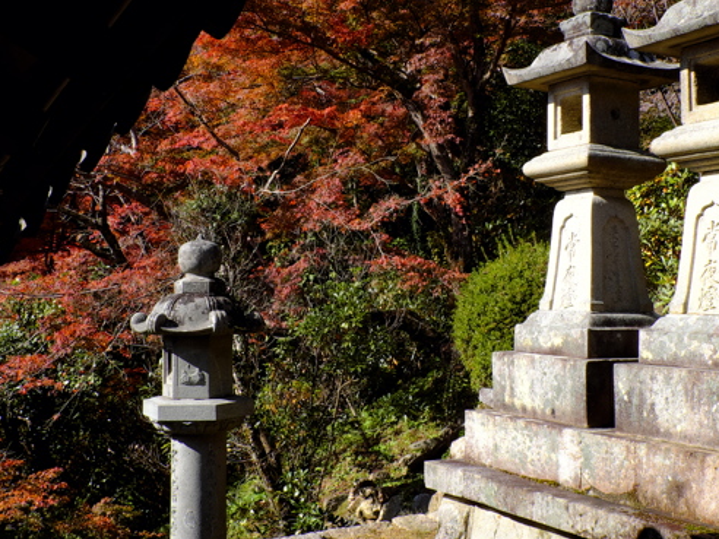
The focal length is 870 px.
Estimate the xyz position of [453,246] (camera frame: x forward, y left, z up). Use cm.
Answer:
(975, -107, 27)

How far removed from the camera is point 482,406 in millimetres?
4854

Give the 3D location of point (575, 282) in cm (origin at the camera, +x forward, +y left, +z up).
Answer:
(431, -108, -6)

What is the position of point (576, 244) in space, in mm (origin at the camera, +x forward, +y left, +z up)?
(4353, -1101, 128)

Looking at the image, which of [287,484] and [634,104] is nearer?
[634,104]

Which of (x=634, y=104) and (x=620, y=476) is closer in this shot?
(x=620, y=476)

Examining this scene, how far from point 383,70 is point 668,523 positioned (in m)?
6.93

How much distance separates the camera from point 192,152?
33.5ft

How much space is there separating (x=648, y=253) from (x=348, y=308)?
2.96 meters

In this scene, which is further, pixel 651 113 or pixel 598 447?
pixel 651 113

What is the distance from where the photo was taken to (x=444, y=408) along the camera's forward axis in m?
8.55

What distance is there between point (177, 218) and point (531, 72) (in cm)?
589

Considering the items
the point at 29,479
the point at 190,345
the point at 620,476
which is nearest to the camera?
the point at 620,476

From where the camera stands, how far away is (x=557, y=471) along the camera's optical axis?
13.0 ft

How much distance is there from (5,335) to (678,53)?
7.29 m

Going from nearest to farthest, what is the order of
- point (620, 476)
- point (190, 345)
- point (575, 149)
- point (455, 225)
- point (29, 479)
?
1. point (620, 476)
2. point (575, 149)
3. point (190, 345)
4. point (29, 479)
5. point (455, 225)

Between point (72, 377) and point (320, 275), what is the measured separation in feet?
8.77

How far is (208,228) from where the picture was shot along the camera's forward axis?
371 inches

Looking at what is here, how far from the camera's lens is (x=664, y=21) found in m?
3.84

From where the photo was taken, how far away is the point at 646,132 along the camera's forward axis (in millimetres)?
9752

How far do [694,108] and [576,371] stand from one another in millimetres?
1304

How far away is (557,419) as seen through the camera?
411 centimetres

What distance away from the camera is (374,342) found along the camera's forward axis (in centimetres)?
873
